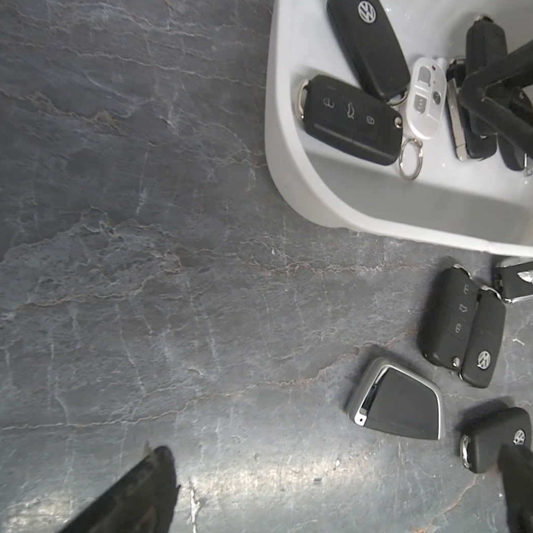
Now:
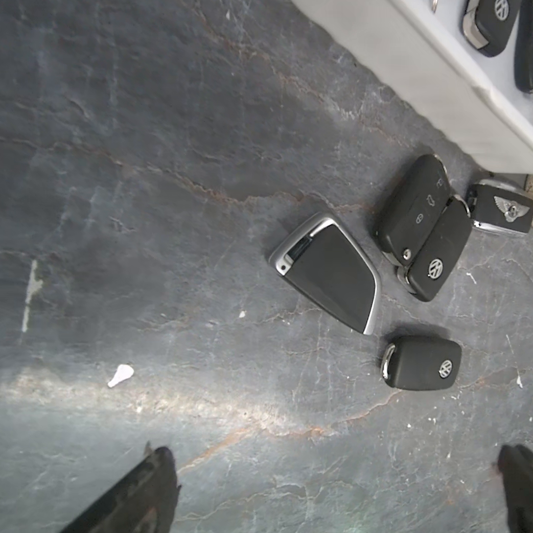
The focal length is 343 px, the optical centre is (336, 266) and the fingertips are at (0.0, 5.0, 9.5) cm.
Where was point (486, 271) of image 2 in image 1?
[530, 328]
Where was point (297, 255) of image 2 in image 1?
[368, 404]
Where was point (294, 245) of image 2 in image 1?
[365, 398]
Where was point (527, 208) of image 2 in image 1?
out of view
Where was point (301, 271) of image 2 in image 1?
[375, 415]
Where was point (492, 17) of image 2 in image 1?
[477, 139]
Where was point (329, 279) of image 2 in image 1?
[398, 411]
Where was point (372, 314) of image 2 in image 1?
[441, 421]
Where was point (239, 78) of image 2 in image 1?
[291, 290]
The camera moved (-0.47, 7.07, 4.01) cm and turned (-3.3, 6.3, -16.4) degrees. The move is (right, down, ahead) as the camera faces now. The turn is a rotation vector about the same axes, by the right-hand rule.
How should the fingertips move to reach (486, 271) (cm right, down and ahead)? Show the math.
Match in image 1: (530, 328)
Lens distortion: small
Without the rotation = (530, 328) rotated by (3.3, -6.3, 16.4) degrees = (461, 349)
Shift in y = 349 - 271 = 78 px
Pixels from centre = 349 - 266 = 83 px
Depth = (focal length * move down - pixels from centre * move ahead) / shift = (343 * 7.07 - 83 * 4.01) / 78 = (2425.01 - 332.83) / 78 = 2092.18 / 78 = 26.8 cm
Right of the camera = (x - centre x) * depth / focal length = (486 - 336) * 26.8 / 343 = 11.7 cm
Down from the camera = (y - centre y) * depth / focal length = (271 - 266) * 26.8 / 343 = 0.4 cm
From the fingertips = (right, down, depth) - fingertips = (11.7, 0.4, 26.8) - (0.0, 5.0, 9.5) = (11.7, -4.6, 17.3) cm
Is that point where the fingertips would close? no
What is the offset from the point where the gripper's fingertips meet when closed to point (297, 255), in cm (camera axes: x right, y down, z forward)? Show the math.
Match in image 1: (368, 404)
Lens distortion: small, but non-square pixels can throw off triangulation
Estimated depth ~ 17.1 cm
Right of the camera = (x - centre x) * depth / focal length = (297 - 336) * 17.1 / 343 = -1.9 cm
Down from the camera = (y - centre y) * depth / focal length = (255 - 266) * 17.1 / 343 = -0.5 cm
From the fingertips = (right, down, depth) - fingertips = (-1.9, -0.5, 17.1) - (0.0, 5.0, 9.5) = (-1.9, -5.5, 7.6) cm
Is that point where the fingertips would close? no
